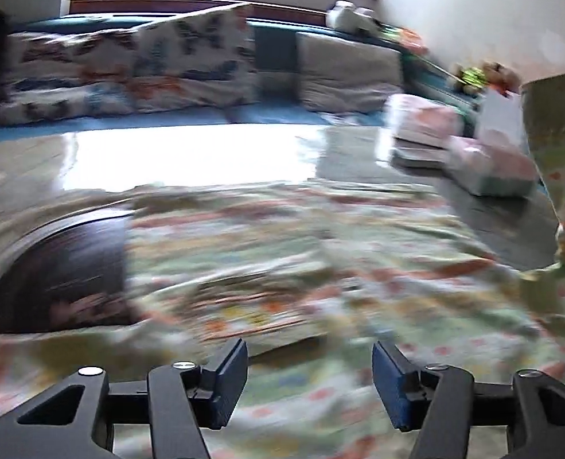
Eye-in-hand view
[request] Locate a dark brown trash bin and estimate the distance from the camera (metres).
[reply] No dark brown trash bin in view
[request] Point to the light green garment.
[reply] column 285, row 267
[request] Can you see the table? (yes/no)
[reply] Yes
